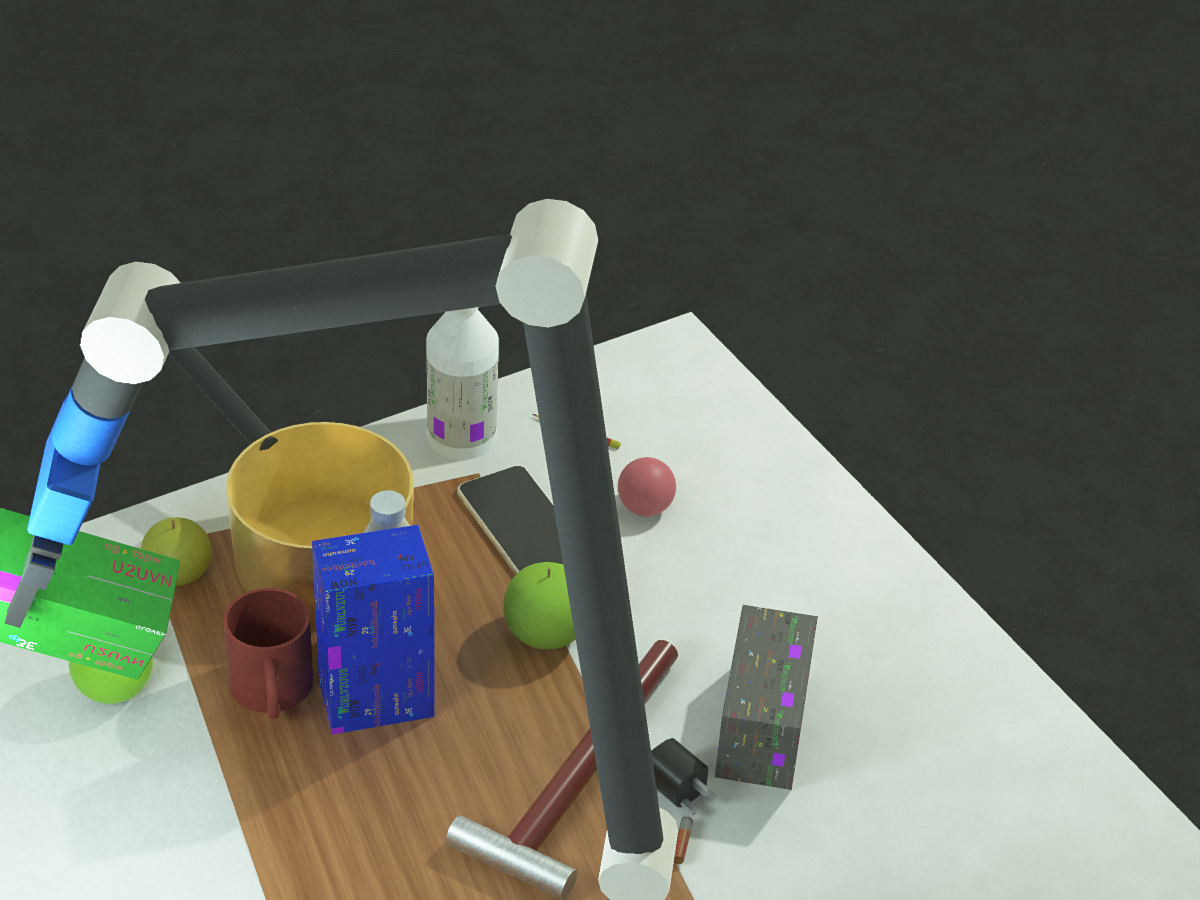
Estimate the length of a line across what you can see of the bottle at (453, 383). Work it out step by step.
Physical span ≈ 6.7 cm
Endpoints: (427, 383), (497, 383)
Span in the image = 497 − 427 = 70 px
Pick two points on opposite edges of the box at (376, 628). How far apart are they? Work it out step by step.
Physical span ≈ 9.7 cm
Endpoints: (317, 632), (433, 626)
Span in the image = √((433 − 317)² + (632 − 626)²) = 116 px
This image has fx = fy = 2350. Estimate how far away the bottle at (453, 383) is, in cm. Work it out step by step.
Depth = focal length × physical span ÷ span in the image = 2350 × 6.7 ÷ 70 = 224.9 cm
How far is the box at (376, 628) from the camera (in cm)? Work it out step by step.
Depth = focal length × physical span ÷ span in the image = 2350 × 9.7 ÷ 116 = 196.5 cm
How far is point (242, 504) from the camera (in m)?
2.192
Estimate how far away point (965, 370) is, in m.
3.804
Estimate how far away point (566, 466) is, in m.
1.494
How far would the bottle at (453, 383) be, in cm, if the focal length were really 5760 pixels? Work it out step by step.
Depth = focal length × physical span ÷ span in the image = 5760 × 6.7 ÷ 70 = 551.3 cm
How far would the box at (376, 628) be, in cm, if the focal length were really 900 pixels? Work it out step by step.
Depth = focal length × physical span ÷ span in the image = 900 × 9.7 ÷ 116 = 75.3 cm
